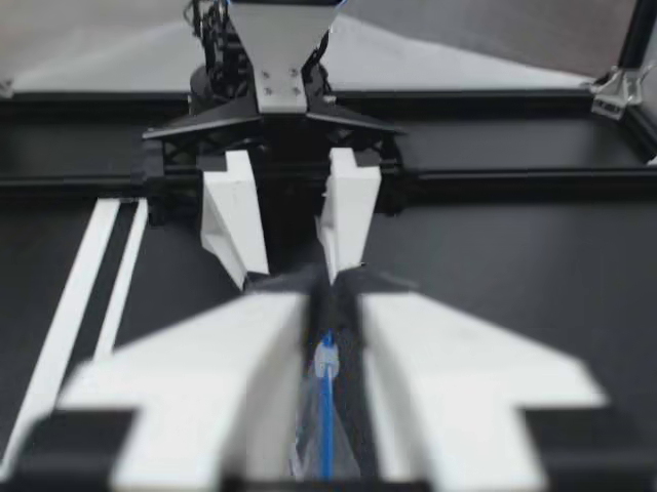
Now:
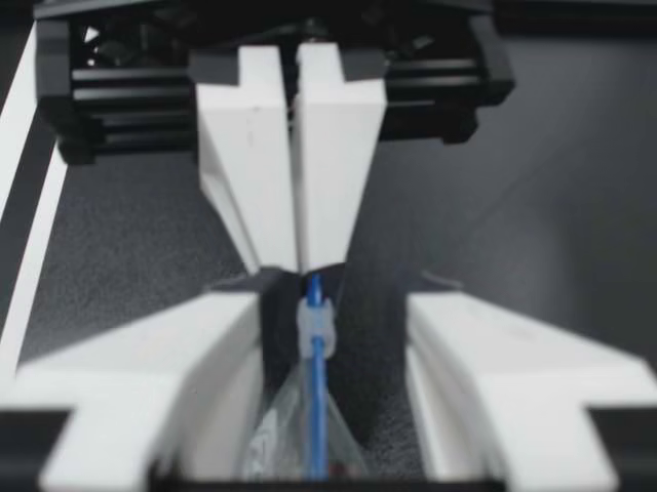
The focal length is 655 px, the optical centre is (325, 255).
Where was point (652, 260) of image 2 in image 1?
[576, 351]
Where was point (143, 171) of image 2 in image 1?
[185, 301]
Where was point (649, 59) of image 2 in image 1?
[566, 212]
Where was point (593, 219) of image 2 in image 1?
[529, 324]
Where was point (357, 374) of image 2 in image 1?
[352, 438]
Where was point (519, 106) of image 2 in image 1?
[469, 247]
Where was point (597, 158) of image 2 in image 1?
[530, 281]
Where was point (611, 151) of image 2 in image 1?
[540, 276]
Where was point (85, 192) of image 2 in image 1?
[142, 316]
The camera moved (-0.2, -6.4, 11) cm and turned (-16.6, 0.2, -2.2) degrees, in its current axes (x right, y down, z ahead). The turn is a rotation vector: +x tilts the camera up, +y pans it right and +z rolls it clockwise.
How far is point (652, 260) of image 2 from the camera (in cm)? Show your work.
Same point in image 1: (576, 351)
Lens distortion: small
Without the rotation = (576, 351) rotated by (16.6, -0.2, 2.2) degrees = (573, 169)
Shift in y = 169 - 260 = -91 px
Pixels from centre = 169 - 255 = -86 px
Depth = (focal length * move down - pixels from centre * move ahead) / shift = (655 * (-6.4) - (-86) * 11) / (-91) = (-4192 - (-946)) / (-91) = -3246 / (-91) = 35.7 cm
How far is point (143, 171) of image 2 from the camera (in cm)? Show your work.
Same point in image 1: (185, 301)
Lens distortion: small
Without the rotation = (185, 301) rotated by (16.6, -0.2, 2.2) degrees = (181, 103)
Shift in y = 103 - 171 = -68 px
Pixels from centre = 103 - 255 = -152 px
Depth = (focal length * move down - pixels from centre * move ahead) / shift = (655 * (-6.4) - (-152) * 11) / (-68) = (-4192 - (-1672)) / (-68) = -2520 / (-68) = 37.1 cm
